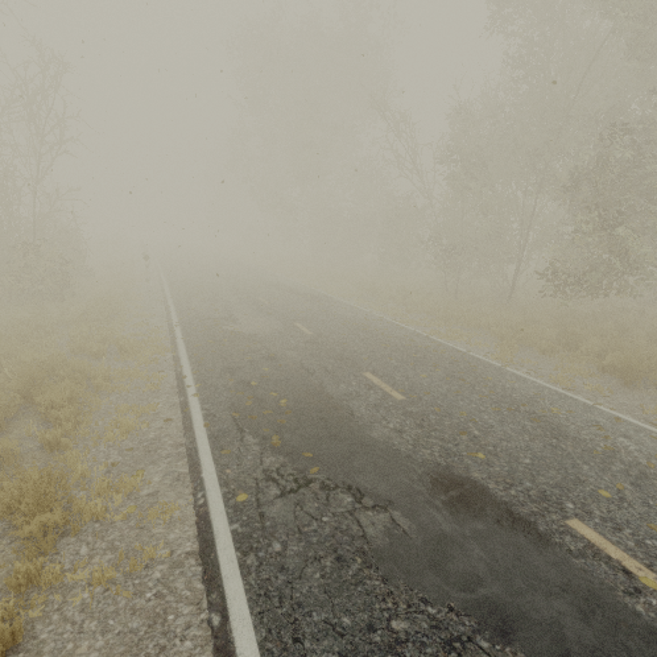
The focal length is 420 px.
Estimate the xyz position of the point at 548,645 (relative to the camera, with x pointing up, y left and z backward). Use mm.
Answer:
(-2447, -1680, -3205)

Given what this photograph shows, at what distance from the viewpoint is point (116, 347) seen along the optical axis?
34.6 ft

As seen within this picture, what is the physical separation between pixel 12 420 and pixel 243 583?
573cm

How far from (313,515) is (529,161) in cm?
1965

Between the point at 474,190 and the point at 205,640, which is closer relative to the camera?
the point at 205,640

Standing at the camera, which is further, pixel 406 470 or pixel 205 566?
pixel 406 470

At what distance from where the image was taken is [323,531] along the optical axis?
14.3 ft

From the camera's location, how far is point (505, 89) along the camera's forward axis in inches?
931

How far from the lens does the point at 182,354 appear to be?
10.4m

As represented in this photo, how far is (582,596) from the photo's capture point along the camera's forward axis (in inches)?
145

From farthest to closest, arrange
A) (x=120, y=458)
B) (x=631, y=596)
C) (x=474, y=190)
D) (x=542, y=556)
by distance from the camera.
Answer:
(x=474, y=190), (x=120, y=458), (x=542, y=556), (x=631, y=596)

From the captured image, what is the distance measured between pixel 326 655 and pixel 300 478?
7.57ft

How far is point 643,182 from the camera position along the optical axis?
1326cm

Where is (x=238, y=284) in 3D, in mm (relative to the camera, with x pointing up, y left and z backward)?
(2235, 4762, -21859)

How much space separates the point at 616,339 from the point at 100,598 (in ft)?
42.2

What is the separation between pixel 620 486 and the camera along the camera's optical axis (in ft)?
17.7

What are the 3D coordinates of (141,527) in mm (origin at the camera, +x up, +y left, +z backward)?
(-2259, 2127, -4531)

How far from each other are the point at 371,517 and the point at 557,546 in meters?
1.85

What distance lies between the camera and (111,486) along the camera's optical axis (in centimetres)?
521

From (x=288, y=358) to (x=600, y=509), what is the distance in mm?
6670

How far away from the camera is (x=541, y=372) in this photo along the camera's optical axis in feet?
34.7

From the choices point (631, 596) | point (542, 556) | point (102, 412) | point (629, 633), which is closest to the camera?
point (629, 633)
